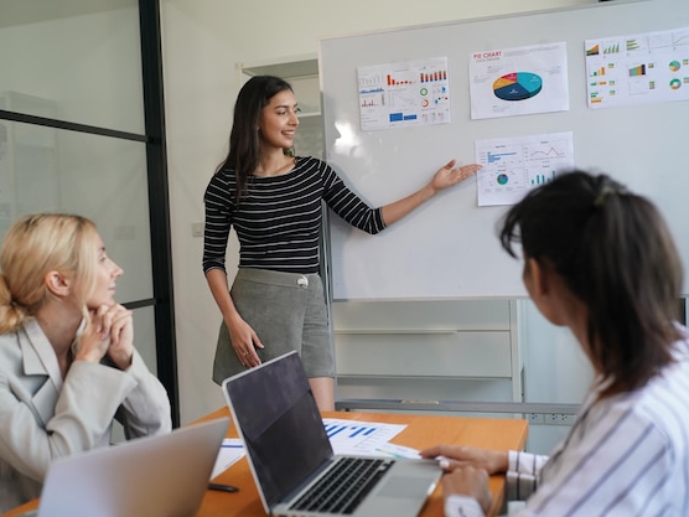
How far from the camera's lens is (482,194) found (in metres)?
2.55

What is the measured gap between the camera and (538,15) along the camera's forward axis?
97.2 inches

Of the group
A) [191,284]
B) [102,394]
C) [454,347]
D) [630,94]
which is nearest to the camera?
[102,394]

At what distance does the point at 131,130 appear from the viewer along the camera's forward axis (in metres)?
3.72

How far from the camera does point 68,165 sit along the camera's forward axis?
329 centimetres

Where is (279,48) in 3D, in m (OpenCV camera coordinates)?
(-0.32, -1.04, 3.55)

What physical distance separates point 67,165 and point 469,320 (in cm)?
195

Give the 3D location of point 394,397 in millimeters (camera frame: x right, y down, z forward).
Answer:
(224, 620, 3185)

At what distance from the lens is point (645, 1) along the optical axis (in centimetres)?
236

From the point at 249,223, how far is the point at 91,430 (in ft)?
4.24

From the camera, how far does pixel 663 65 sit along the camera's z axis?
92.9 inches

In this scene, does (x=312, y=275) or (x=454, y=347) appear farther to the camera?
(x=454, y=347)

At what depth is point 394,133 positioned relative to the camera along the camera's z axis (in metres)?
2.65

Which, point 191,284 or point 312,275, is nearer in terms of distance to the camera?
point 312,275

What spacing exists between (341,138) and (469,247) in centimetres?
64

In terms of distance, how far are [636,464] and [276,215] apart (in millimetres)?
1746

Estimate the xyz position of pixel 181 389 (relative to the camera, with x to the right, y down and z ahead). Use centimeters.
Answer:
(-90, 72, 390)

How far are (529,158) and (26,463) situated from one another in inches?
74.1

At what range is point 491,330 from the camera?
297 cm

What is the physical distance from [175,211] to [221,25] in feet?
3.29

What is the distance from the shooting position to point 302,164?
2.54 metres

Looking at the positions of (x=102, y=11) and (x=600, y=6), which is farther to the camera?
(x=102, y=11)

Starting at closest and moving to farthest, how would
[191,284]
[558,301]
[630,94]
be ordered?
[558,301], [630,94], [191,284]
